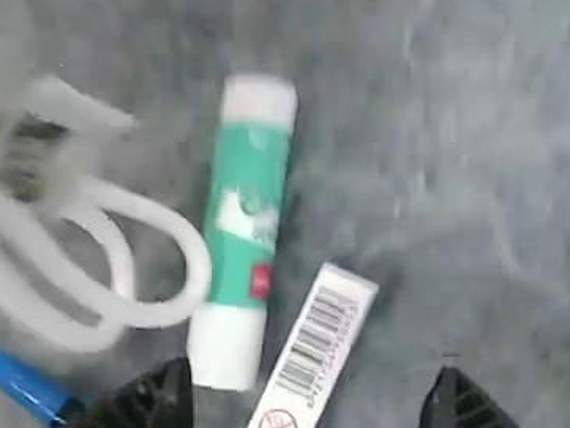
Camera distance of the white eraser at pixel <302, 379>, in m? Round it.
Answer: 0.18 m
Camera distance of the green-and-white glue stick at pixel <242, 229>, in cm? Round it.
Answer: 18 cm
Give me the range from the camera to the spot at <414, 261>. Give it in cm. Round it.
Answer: 19 cm
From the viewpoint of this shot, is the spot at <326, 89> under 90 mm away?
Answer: no
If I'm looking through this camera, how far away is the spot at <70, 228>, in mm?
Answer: 200 mm
